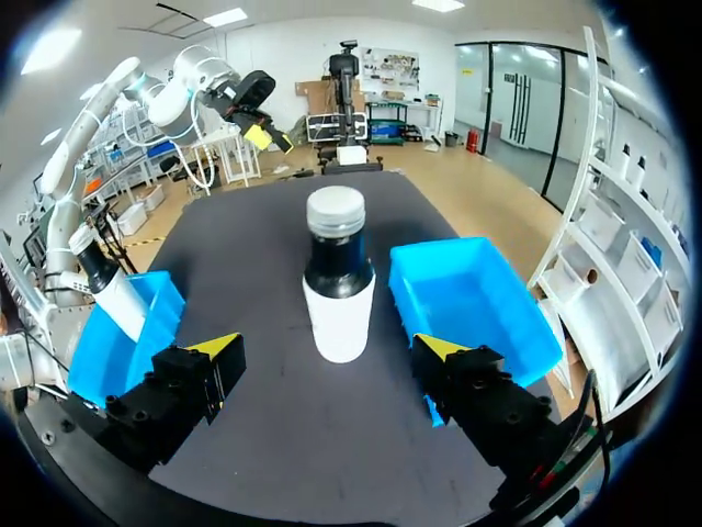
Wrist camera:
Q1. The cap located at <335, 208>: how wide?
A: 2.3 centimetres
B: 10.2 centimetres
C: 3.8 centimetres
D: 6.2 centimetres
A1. C: 3.8 centimetres

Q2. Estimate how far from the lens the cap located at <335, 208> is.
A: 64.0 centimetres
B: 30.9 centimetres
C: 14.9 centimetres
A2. C: 14.9 centimetres

